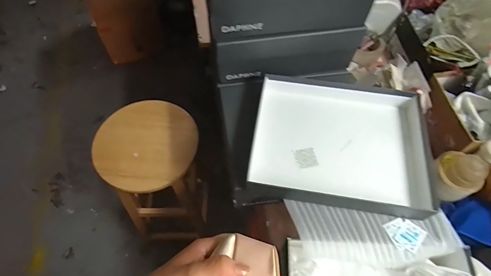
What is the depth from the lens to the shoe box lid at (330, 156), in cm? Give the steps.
Opposite edges: (254, 131), (432, 159)
Actual size across the view: about 33.9 cm
Apparent size = sqrt((432 - 254)^2 + (159 - 131)^2) = 180 px
Focal length: about 310 px
Depth = focal length * actual size / apparent size = 310 * 33.9 / 180 = 58.4 cm
